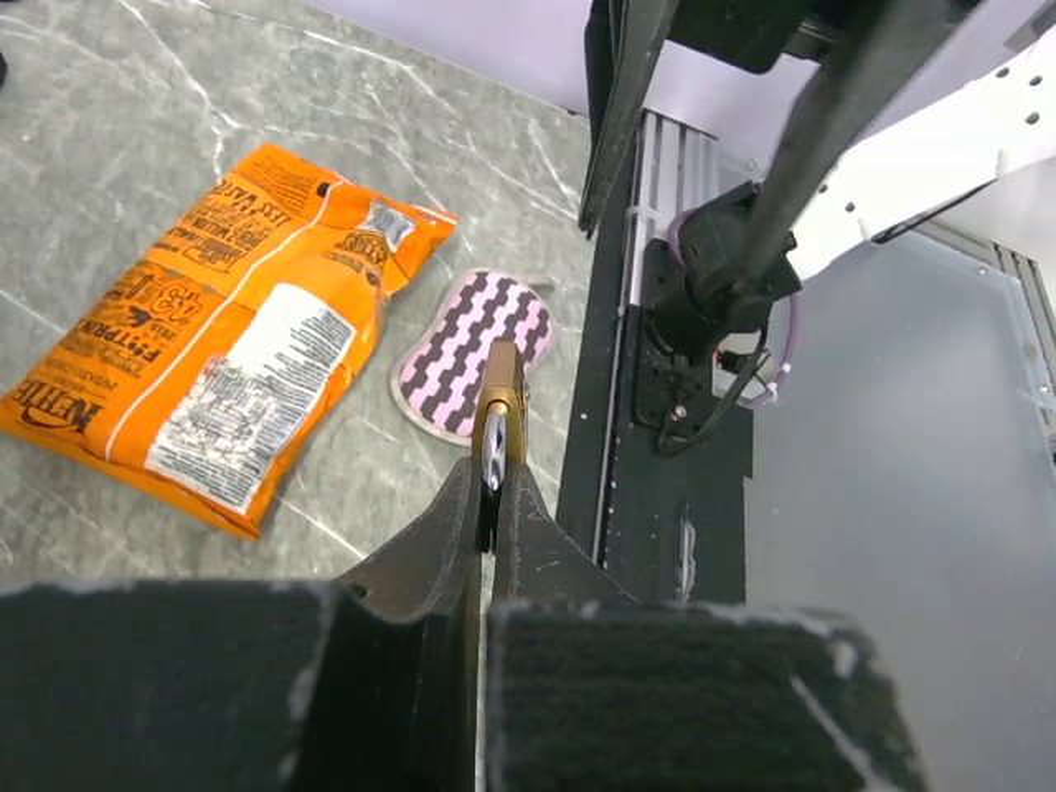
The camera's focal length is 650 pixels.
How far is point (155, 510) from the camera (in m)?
0.377
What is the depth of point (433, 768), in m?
0.070
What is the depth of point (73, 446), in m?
0.355
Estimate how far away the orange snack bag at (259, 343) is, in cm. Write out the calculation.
True size: about 15.6 cm
Edge pixels: (135, 264), (340, 395)
Size in the image = sqrt((340 - 135)^2 + (395 - 264)^2) = 243 px
Depth = focal length * true size / size in the image = 650 * 15.6 / 243 = 41.7 cm
